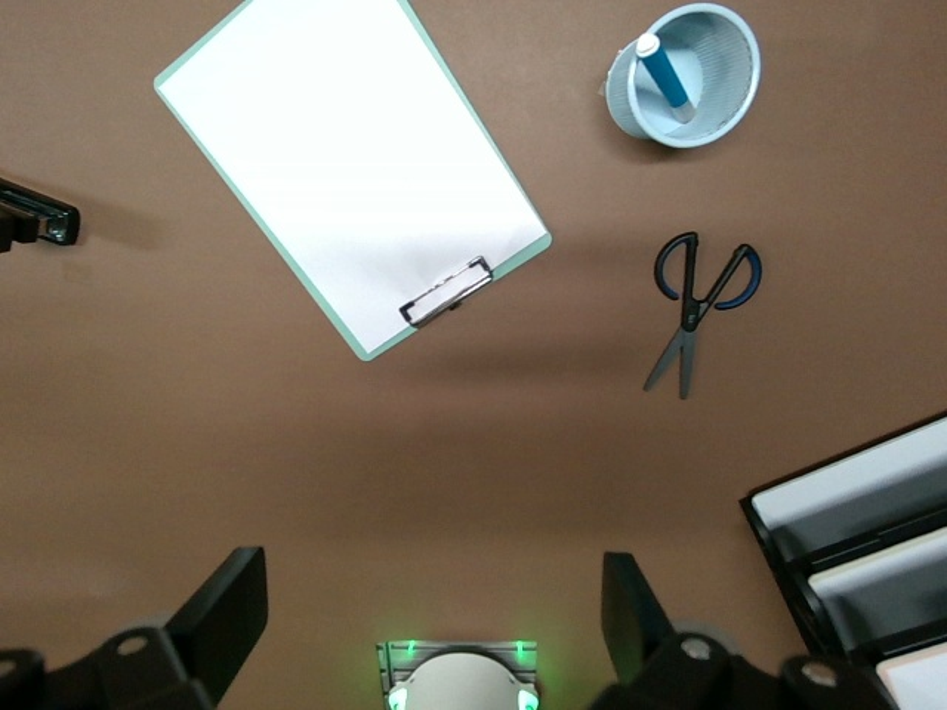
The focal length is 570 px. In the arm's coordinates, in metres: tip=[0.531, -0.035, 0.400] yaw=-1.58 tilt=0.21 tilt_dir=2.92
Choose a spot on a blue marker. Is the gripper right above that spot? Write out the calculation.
Blue marker: pixel (648, 51)
Where the gripper would land: (479, 289)
Gap right in the image ≈ 0.115 m
Gap up in the image ≈ 0.180 m
Image right, in the arm's axes = (cos(yaw), sin(yaw)) = (cos(-1.58), sin(-1.58)) = (-0.009, -1.000)
Image up, in the arm's axes = (-sin(yaw), cos(yaw)) = (1.000, -0.009)
Move = gap right × image right + gap up × image up = 0.115 × (-0.009, -1.000) + 0.180 × (1.000, -0.009) = (0.179, -0.117) m
New position = tip + move = (0.531, -0.035) + (0.179, -0.117) = (0.710, -0.152) m
Distance to move = √(0.179² + (-0.117)²) = 0.214 m
Lined up (within 0.02 m)? 0.214 ≥ 0.02, so no
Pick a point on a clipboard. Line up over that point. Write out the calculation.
Clipboard: pixel (327, 110)
Where the gripper would land: (479, 289)
Gap right in the image ≈ -0.131 m
Gap up in the image ≈ 0.158 m
Image right, in the arm's axes = (cos(yaw), sin(yaw)) = (cos(-1.58), sin(-1.58)) = (-0.009, -1.000)
Image up, in the arm's axes = (-sin(yaw), cos(yaw)) = (1.000, -0.009)
Move = gap right × image right + gap up × image up = -0.131 × (-0.009, -1.000) + 0.158 × (1.000, -0.009) = (0.159, 0.130) m
New position = tip + move = (0.531, -0.035) + (0.159, 0.130) = (0.690, 0.095) m
Distance to move = √(0.159² + 0.130²) = 0.205 m
Lined up before moving (within 0.02 m)? 0.205 ≥ 0.02, so no
